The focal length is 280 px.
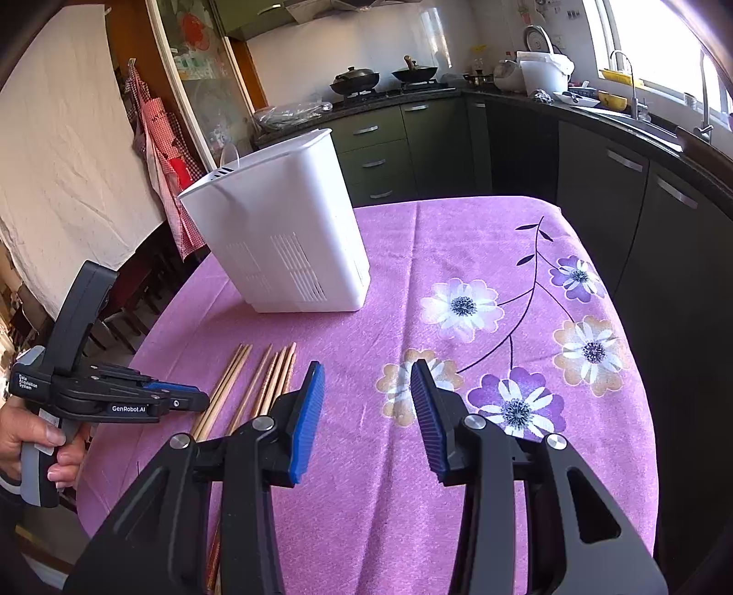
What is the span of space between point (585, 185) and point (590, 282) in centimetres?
70.1

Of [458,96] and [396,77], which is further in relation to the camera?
[396,77]

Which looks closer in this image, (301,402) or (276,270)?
(301,402)

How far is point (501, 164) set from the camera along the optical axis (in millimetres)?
1174

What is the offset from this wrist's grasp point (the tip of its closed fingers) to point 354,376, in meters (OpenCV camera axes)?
(-0.009, 0.022, 0.087)

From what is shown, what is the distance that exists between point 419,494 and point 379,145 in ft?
5.58

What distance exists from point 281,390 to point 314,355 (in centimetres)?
4.2

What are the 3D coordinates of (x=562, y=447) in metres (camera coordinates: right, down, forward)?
(0.063, 0.046, 0.064)

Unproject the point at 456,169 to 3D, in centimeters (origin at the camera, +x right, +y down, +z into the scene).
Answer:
(58.4, -84.3, 158.5)

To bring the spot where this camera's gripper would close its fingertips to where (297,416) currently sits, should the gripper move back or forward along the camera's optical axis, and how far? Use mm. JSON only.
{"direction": "back", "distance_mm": 48}

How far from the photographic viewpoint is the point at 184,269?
200.3 centimetres

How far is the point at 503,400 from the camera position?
0.17 metres

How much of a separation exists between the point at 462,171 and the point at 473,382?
176.2cm

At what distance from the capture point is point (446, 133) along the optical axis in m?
1.42

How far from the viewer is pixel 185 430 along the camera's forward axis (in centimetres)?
21.0

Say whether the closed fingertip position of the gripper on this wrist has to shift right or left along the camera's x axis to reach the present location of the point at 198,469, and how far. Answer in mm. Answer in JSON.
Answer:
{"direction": "left", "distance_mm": 46}

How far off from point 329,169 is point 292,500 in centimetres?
23.4

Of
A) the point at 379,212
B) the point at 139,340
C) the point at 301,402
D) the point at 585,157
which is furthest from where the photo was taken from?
the point at 139,340

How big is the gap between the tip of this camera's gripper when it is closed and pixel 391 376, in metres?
0.08

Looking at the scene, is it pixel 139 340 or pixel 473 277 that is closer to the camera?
pixel 473 277

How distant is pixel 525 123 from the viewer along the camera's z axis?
80.2 centimetres

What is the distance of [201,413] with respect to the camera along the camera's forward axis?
221mm

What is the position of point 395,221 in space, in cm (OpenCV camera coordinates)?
(4.2, -10.8, 36.9)

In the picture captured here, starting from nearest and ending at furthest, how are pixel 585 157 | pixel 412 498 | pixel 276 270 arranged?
pixel 412 498 → pixel 276 270 → pixel 585 157

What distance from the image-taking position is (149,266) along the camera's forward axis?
4.747 feet

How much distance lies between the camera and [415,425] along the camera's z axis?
0.569 ft

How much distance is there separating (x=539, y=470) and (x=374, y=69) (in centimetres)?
224.4
